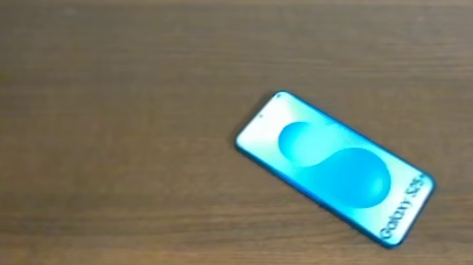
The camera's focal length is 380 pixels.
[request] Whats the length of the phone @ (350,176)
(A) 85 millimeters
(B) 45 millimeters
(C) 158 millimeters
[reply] C
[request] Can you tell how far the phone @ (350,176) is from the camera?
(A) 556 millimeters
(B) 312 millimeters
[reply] B
